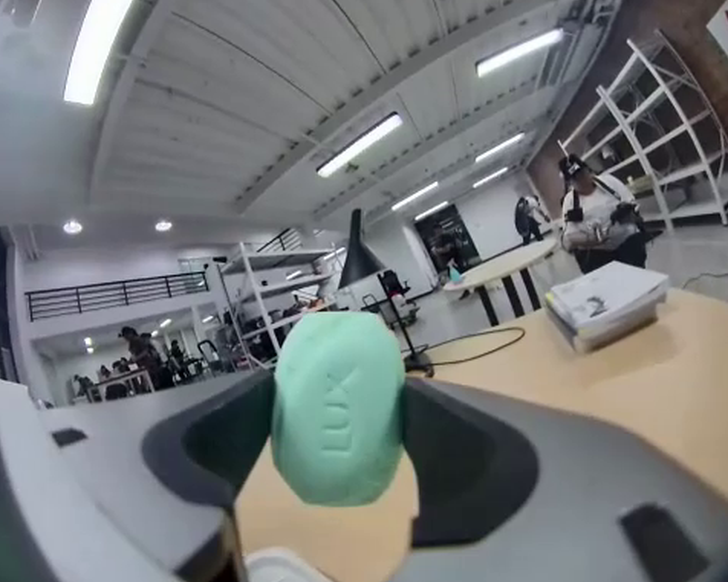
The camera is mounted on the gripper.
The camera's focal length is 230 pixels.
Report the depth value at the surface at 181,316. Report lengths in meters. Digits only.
7.02

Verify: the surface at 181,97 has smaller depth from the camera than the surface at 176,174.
yes

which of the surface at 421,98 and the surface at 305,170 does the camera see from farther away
surface at 305,170

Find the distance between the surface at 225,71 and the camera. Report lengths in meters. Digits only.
1.11

